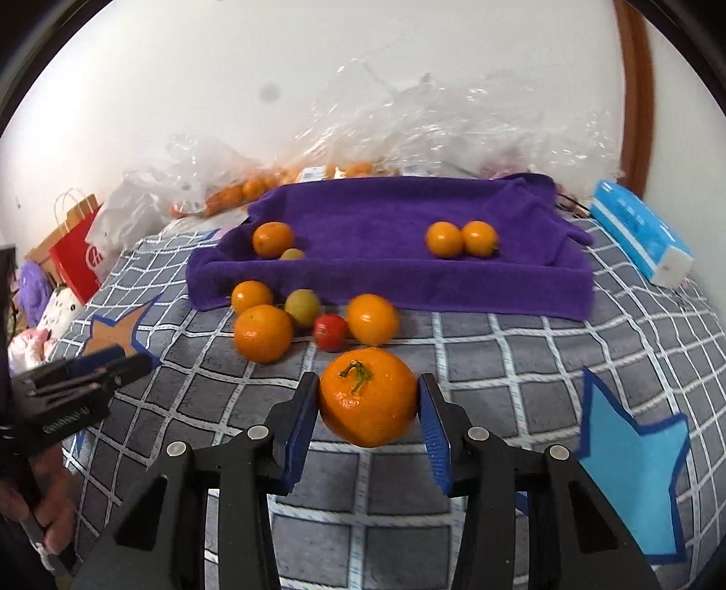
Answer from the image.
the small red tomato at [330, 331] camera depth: 6.8 inches
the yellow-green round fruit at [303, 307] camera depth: 7.3 inches
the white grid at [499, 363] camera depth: 6.2 inches
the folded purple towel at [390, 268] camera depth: 7.3 inches
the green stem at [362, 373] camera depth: 4.1 inches
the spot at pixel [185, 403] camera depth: 5.8 inches
